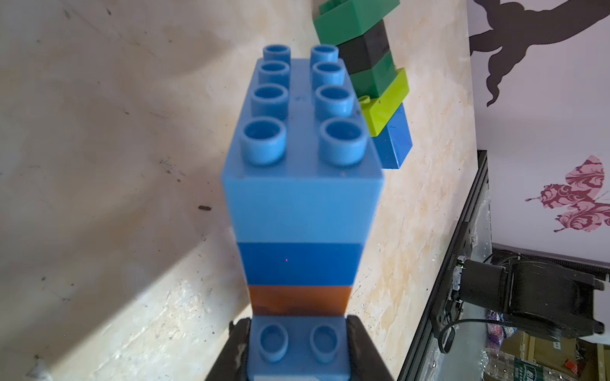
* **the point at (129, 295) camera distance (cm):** 10
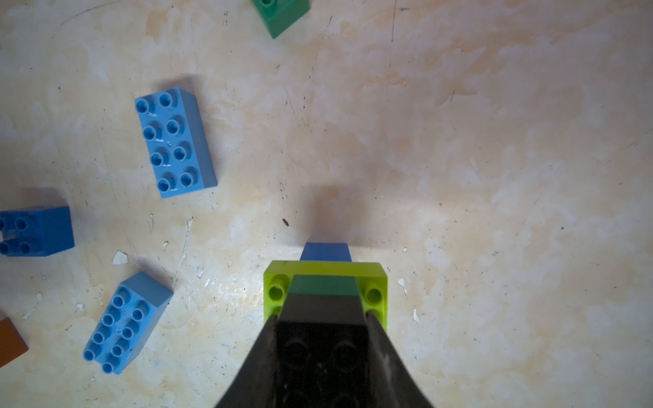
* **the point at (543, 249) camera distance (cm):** 17
